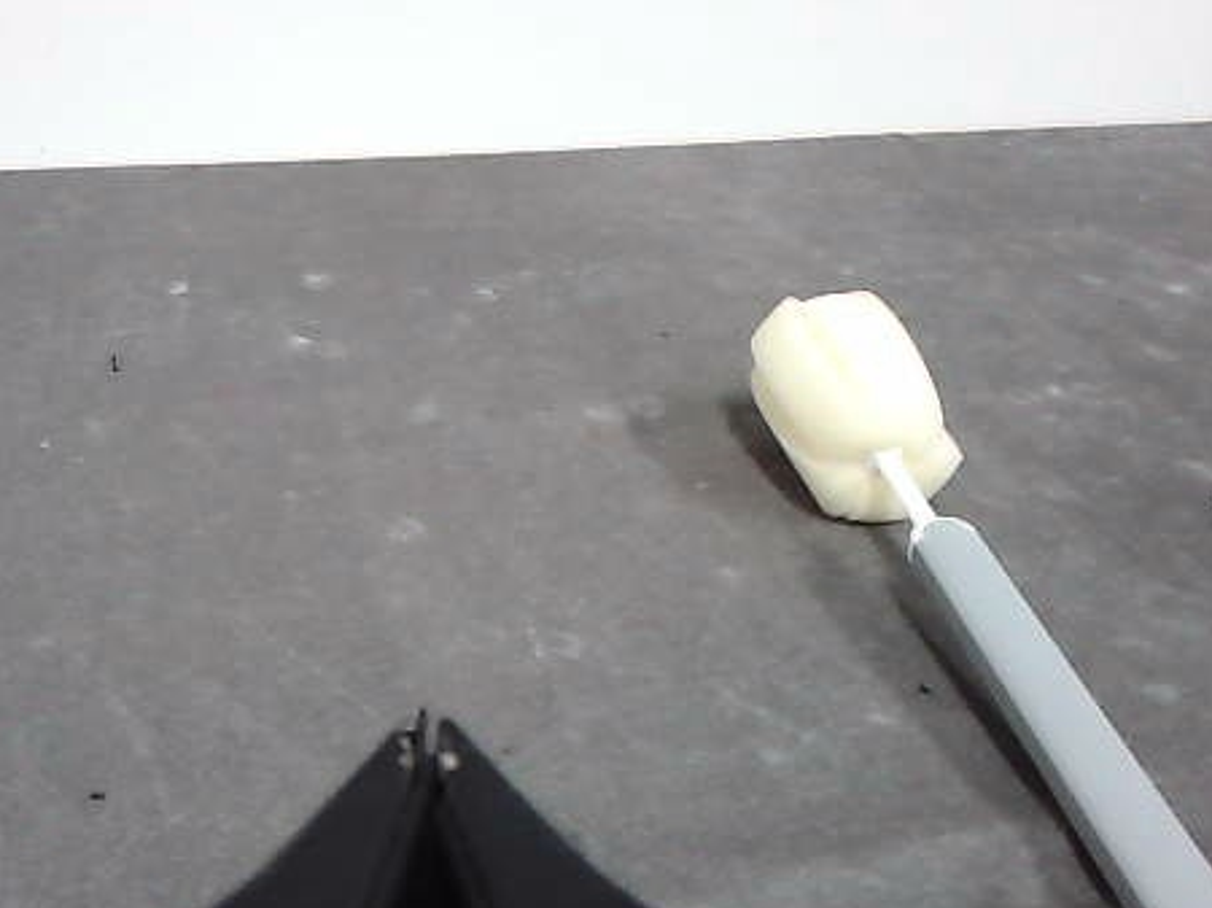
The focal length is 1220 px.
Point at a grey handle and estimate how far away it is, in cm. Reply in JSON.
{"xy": [1156, 868], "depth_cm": 26.3}
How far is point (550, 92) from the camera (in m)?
0.76
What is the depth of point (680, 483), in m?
0.43
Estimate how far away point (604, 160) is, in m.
0.76
